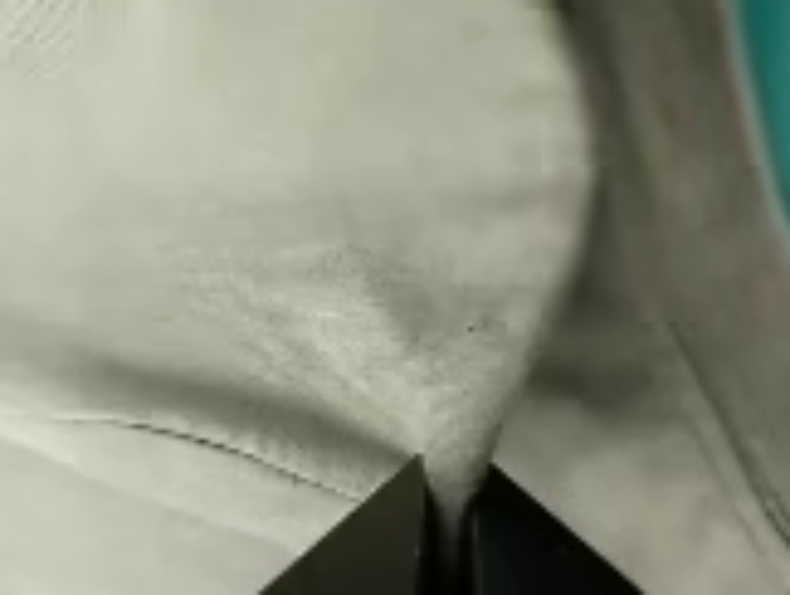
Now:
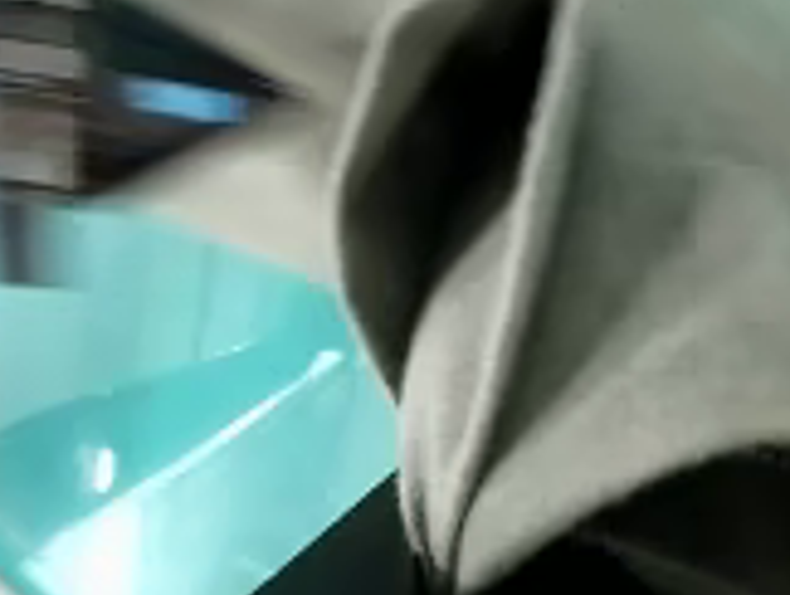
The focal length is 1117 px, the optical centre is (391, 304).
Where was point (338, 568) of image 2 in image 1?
on the gripper
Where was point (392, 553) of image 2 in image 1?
on the gripper
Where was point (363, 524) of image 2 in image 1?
on the gripper
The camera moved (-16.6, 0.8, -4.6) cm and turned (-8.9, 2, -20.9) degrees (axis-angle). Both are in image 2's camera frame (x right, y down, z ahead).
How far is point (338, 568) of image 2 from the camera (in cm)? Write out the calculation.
In image 1: it moves with the camera, so can't triangulate
Estimated depth ≈ 14.8 cm
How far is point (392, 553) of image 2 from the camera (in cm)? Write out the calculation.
In image 1: it moves with the camera, so can't triangulate
Estimated depth ≈ 15.5 cm
